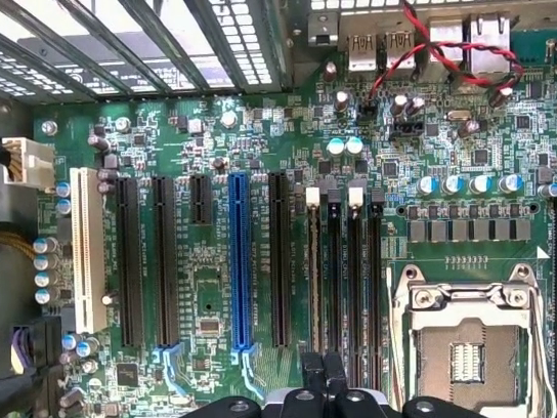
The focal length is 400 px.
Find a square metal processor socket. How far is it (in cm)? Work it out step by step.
Pixel: (469, 348)
Opposite edges: (393, 349), (544, 348)
Span in the image = sqrt((544 - 393)^2 + (349 - 348)^2) = 151 px
True span ≈ 7.4 cm
Distance = focal length * true span / span in the image = 400 * 7.4 / 151 = 19.6 cm
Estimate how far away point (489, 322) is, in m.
0.20
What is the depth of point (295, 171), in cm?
21.1
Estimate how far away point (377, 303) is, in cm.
20.7
